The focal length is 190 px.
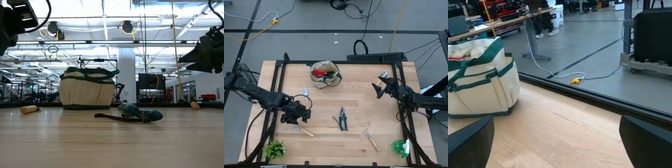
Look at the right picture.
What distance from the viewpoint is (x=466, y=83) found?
1.104 feet

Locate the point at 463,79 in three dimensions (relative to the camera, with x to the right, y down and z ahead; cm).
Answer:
(-17.5, -0.9, 33.3)

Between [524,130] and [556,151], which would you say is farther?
[524,130]

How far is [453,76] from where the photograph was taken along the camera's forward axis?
1.031 ft

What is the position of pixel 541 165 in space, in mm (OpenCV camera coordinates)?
(-26, 118, 274)

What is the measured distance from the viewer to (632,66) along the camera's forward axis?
7.819ft

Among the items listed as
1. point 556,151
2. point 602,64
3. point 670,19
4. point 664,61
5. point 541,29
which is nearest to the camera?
point 556,151

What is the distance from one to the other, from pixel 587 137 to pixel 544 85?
0.694 ft

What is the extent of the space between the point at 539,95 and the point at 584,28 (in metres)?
4.821

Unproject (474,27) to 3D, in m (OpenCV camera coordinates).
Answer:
(-1.094, -0.728, 2.380)

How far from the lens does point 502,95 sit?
0.362m

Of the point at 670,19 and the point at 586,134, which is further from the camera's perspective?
the point at 670,19

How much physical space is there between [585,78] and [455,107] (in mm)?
2169

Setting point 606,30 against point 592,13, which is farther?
point 592,13

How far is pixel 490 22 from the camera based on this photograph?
2.542 meters

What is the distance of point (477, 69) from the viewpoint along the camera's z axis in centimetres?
32.6

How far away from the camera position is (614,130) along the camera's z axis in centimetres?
32.6

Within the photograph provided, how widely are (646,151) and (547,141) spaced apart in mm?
248

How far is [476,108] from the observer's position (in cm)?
37.9

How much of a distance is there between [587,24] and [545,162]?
5379 mm

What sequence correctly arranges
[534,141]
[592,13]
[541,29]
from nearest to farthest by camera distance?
[534,141]
[541,29]
[592,13]

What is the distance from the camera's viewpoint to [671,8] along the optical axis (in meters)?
2.018

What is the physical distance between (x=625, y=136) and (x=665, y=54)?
2340 mm
